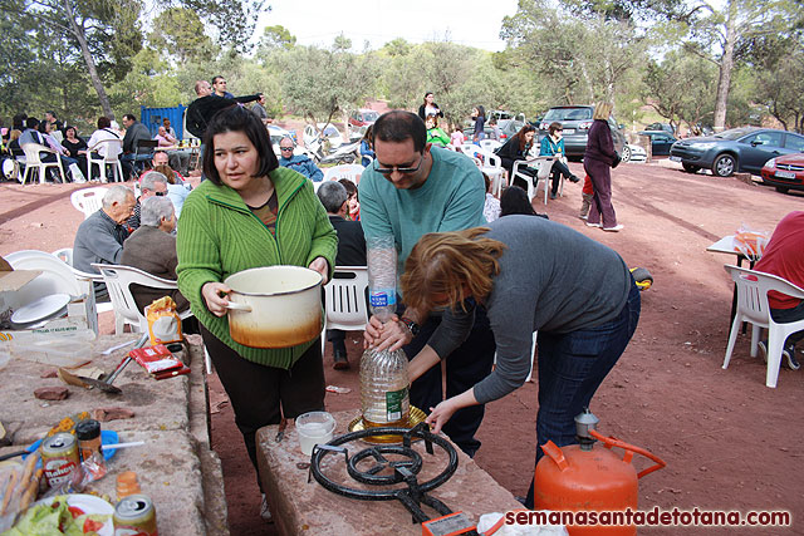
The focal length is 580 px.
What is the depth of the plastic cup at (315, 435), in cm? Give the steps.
Edge pixels: (309, 412), (309, 456)
Physical size ≈ 16.1 cm
Apparent size = 456 - 412 = 44 px
Distance = focal length · physical size / apparent size = 580 · 16.1 / 44 = 212.2 cm
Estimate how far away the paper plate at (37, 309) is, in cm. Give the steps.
Edge pixels: (10, 320), (70, 299)
Physical size ≈ 41.2 cm
Apparent size = √((70 - 10)² + (320 - 299)²) = 64 px
Distance = focal length · physical size / apparent size = 580 · 41.2 / 64 = 373.4 cm
